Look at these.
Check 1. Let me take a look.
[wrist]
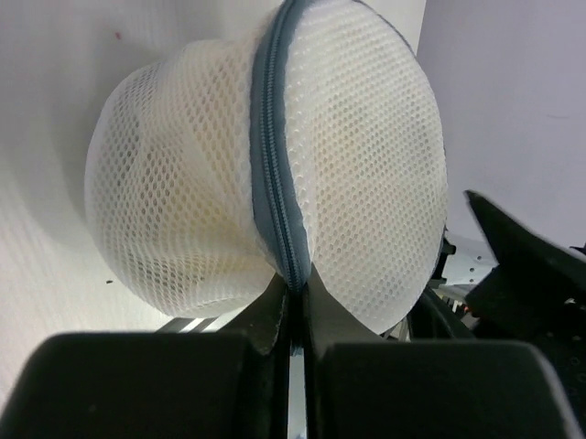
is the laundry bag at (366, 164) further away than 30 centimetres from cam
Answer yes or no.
No
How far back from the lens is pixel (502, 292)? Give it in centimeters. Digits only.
24.3
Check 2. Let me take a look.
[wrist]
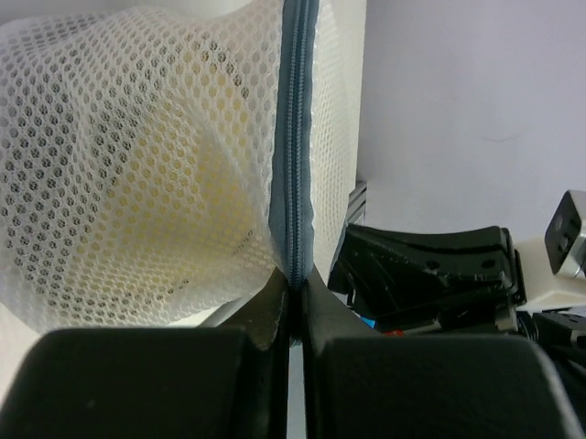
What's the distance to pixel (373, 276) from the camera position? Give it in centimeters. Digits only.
26.4
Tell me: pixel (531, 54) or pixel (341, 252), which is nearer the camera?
pixel (341, 252)
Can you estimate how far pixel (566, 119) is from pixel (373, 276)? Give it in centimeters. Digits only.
54.2
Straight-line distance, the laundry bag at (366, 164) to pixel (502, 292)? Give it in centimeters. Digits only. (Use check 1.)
15.4
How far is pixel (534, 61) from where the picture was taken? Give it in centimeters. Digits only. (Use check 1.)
57.3
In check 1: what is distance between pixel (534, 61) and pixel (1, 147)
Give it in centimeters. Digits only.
70.7
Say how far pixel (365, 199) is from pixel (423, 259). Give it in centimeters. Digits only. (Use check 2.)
56.9
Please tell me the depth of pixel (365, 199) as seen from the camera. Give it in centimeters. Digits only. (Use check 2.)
80.0
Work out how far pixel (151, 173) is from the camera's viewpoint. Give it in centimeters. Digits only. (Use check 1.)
15.6
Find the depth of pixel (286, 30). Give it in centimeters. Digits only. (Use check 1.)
13.1
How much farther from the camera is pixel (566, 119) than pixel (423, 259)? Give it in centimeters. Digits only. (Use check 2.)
33.6
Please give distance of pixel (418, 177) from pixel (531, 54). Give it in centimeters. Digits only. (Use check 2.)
27.5
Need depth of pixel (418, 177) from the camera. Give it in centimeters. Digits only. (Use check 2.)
72.7
